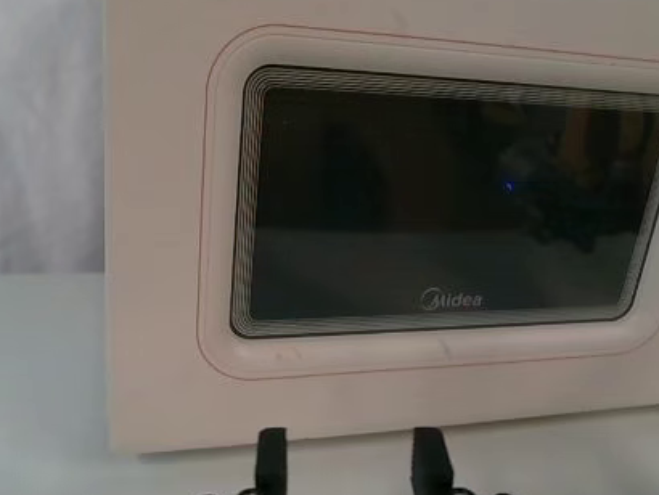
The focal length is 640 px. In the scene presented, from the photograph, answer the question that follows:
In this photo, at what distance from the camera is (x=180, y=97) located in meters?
0.243

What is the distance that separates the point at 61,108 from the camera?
1.753ft

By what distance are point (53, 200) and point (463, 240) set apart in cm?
39.7

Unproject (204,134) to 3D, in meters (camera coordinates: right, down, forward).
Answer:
(-0.050, -0.045, 0.252)

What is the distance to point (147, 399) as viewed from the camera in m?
0.289

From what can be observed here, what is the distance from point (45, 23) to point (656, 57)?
449 mm

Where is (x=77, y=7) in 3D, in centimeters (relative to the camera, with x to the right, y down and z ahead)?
(-20.6, -19.8, 51.1)

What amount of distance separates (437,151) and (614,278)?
0.461 feet

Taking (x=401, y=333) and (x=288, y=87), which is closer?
(x=288, y=87)

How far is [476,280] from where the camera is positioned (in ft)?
1.076

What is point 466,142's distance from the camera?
0.963ft

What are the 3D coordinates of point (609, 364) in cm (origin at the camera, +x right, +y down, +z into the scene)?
(16.1, 6.7, 37.0)

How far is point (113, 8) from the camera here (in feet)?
0.735

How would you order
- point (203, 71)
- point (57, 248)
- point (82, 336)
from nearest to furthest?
point (203, 71)
point (82, 336)
point (57, 248)

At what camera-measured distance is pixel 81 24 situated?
1.693 feet

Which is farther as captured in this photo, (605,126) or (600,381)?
(600,381)

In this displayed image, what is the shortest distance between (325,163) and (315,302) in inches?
2.71

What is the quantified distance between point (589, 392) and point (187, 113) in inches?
10.96

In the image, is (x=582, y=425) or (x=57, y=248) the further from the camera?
(x=57, y=248)

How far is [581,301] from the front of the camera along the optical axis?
355 mm

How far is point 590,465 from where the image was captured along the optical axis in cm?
34.8

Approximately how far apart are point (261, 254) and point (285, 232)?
15 millimetres

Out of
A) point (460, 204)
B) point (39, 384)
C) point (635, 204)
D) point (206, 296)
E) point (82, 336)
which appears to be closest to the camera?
point (206, 296)
